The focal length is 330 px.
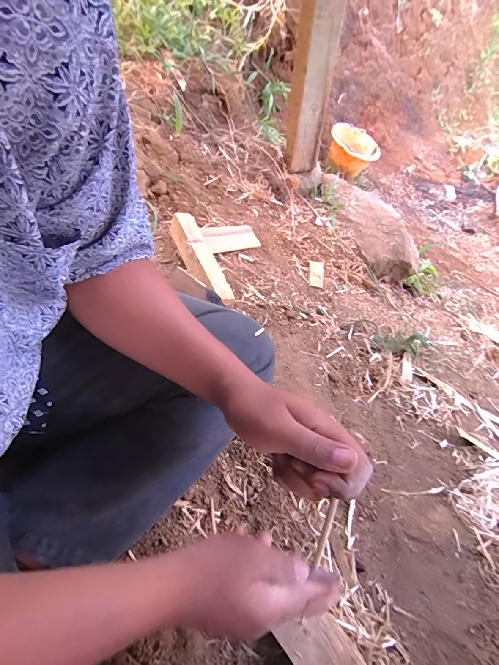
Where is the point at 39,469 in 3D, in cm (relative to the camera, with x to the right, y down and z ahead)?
(-21.5, 14.0, 34.2)

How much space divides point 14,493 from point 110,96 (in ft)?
1.206

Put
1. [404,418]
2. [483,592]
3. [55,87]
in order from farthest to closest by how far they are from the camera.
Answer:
[404,418] > [483,592] > [55,87]

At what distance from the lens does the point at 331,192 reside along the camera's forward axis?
3.445 ft

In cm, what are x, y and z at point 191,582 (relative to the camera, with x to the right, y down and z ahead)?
(-4.2, 18.3, 24.3)

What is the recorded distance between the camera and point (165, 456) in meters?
0.358

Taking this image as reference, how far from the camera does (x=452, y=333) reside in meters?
0.999

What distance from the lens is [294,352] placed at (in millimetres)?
645

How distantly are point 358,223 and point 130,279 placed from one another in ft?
2.719

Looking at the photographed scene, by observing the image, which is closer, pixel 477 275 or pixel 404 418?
pixel 404 418

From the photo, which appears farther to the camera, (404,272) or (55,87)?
(404,272)

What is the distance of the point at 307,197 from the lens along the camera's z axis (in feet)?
3.466

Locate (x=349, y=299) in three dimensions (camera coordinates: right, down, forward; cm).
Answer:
(25.3, -8.4, 84.2)

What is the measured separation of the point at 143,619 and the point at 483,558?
0.476m

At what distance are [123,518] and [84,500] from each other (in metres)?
0.049

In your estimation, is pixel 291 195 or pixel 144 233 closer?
pixel 144 233

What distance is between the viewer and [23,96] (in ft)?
0.637

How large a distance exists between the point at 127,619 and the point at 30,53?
0.344 metres

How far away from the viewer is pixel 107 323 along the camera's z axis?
1.105 ft

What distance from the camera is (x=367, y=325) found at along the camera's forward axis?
76.6 cm

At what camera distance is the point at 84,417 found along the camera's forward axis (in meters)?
0.356

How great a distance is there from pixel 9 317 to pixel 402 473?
587 millimetres

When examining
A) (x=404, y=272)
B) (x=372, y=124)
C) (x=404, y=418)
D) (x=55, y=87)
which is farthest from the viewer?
(x=372, y=124)
